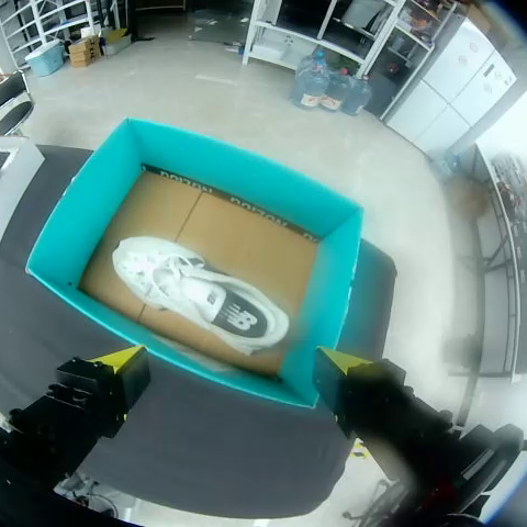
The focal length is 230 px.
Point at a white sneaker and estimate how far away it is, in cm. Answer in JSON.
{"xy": [169, 277], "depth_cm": 30.9}
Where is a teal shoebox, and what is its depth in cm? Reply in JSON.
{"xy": [281, 192], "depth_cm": 35.1}
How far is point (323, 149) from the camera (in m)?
1.526
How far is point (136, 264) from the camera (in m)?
0.320
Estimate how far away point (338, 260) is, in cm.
32.6
